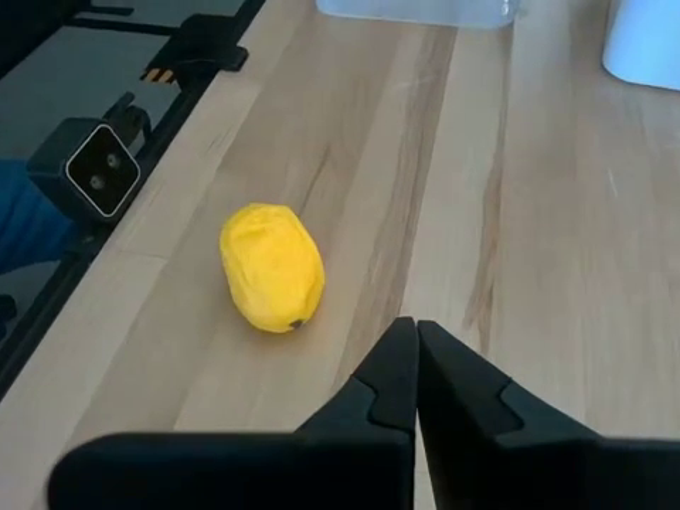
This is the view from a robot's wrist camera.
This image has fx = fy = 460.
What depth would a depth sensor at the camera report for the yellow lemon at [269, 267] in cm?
21.6
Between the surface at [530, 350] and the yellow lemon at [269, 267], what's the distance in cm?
13.4
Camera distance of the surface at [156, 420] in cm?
22.4
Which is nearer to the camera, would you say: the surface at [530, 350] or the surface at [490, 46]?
surface at [530, 350]
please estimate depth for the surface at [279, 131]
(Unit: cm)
33.6
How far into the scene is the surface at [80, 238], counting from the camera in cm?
29.1
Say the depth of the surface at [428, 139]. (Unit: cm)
31.5
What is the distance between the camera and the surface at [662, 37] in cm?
29.0
